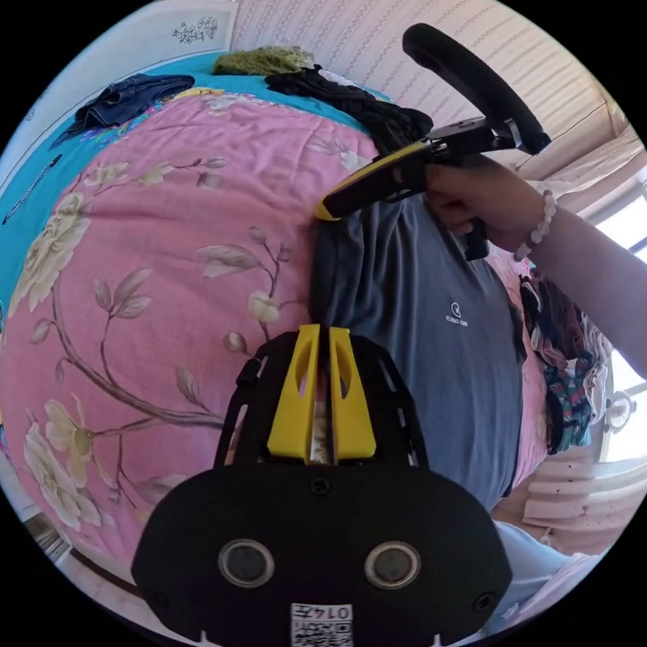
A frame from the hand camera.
Relative to the surface at x=185, y=169, the surface at x=471, y=473 is further back by 30 mm.
Between the surface at x=315, y=216 and the surface at x=212, y=440, the nearer to the camera turns out to be the surface at x=212, y=440.
Looking through the camera, the surface at x=475, y=400 is about 230 mm away.
In camera coordinates, the surface at x=219, y=422 has a depth of 123 mm.
Looking through the camera, the surface at x=440, y=424 is about 192 mm away.
As the crow flies, the surface at x=219, y=422 to the surface at x=185, y=169 is 260 mm.
The direct distance between the surface at x=440, y=424 and the surface at x=315, y=216 works out to 270 mm.
The direct distance between the surface at x=475, y=400 and the surface at x=471, y=473 works out to 109 mm.
